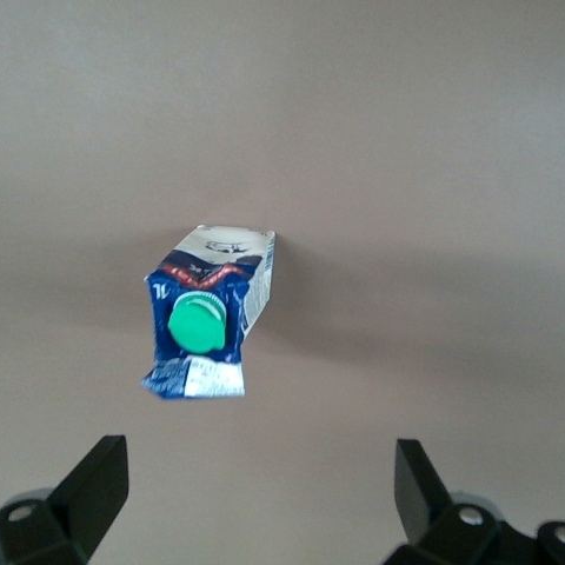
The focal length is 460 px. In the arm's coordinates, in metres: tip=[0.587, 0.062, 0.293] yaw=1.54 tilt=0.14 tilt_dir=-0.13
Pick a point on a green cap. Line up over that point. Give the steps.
Green cap: at (197, 318)
Where the gripper would land: (285, 270)
Error right in the image: about -0.045 m
Error up in the image: about 0.018 m (measured in the arm's xy plane; from this camera angle, the point appears below the landing spot)
Image right, in the arm's axes = (cos(yaw), sin(yaw)) = (cos(1.54), sin(1.54)) = (0.031, 1.000)
Image up, in the arm's axes = (-sin(yaw), cos(yaw)) = (-1.000, 0.031)
Move = error right * image right + error up * image up = -0.045 * (0.031, 1.000) + 0.018 * (-1.000, 0.031) = (-0.019, -0.044) m
Target = tip + move = (0.587, 0.062) + (-0.019, -0.044) = (0.568, 0.018) m
Distance to move = sqrt((-0.019)^2 + (-0.044)^2) = 0.048 m
Lined up before moving (within 0.02 m)? 0.048 >= 0.02, so no
